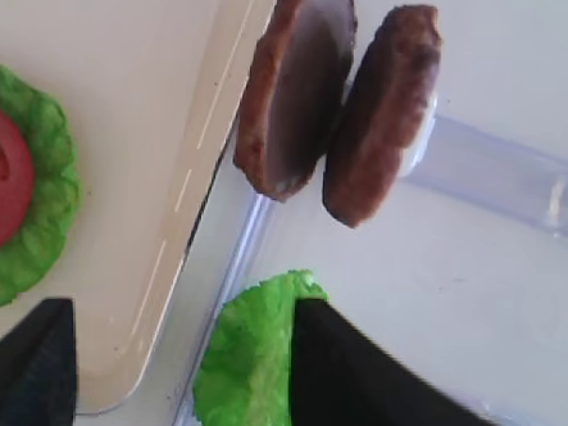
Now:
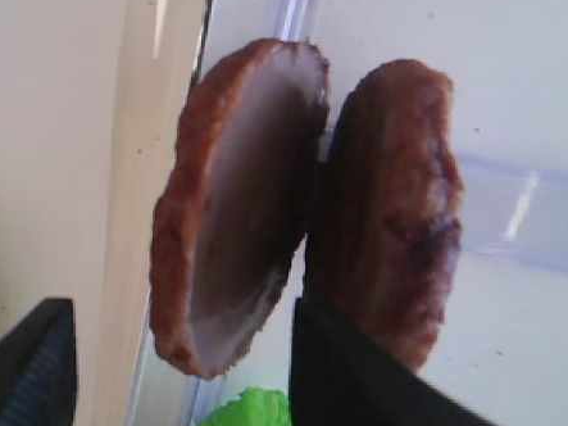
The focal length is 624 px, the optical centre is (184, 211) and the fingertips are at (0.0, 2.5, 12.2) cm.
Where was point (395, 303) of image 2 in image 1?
[399, 94]
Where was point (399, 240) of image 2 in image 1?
[405, 56]
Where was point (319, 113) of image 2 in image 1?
[347, 58]
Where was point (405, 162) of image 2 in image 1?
[409, 25]
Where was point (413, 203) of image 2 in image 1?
[414, 37]
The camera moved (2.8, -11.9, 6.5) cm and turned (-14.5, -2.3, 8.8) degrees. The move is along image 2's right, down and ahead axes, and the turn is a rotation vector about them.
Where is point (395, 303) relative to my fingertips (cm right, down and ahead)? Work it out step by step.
In image 1: (399, 94)
Lens distortion: small
Without the rotation = (399, 94) rotated by (14.5, 2.3, -8.8) degrees = (413, -123)
Shift in y = -123 - 303 = -426 px
Pixels from centre = -123 - 211 = -334 px
Depth = (focal length · move down - pixels from centre · move ahead) / shift = (624 · (-11.9) - (-334) · 6.5) / (-426) = (-7425.6 - (-2171)) / (-426) = -5254.6 / (-426) = 12.3 cm
Right of the camera = (x - centre x) · depth / focal length = (395 - 184) · 12.3 / 624 = 4.2 cm
Down from the camera = (y - centre y) · depth / focal length = (303 - 211) · 12.3 / 624 = 1.8 cm
Offset = (right, down, depth) - fingertips = (4.2, 1.8, 12.3) - (0.0, 2.5, 12.2) = (4.2, -0.7, 0.1) cm
Between the fingers? maybe
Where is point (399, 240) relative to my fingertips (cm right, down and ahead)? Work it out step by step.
In image 1: (405, 56)
Lens distortion: small
Without the rotation = (405, 56) rotated by (14.5, 2.3, -8.8) degrees = (417, -171)
Shift in y = -171 - 240 = -411 px
Pixels from centre = -171 - 211 = -382 px
Depth = (focal length · move down - pixels from centre · move ahead) / shift = (624 · (-11.9) - (-382) · 6.5) / (-411) = (-7425.6 - (-2483)) / (-411) = -4942.6 / (-411) = 12.0 cm
Right of the camera = (x - centre x) · depth / focal length = (399 - 184) · 12.0 / 624 = 4.1 cm
Down from the camera = (y - centre y) · depth / focal length = (240 - 211) · 12.0 / 624 = 0.6 cm
Offset = (right, down, depth) - fingertips = (4.1, 0.6, 12.0) - (0.0, 2.5, 12.2) = (4.1, -1.9, -0.2) cm
Between the fingers? no
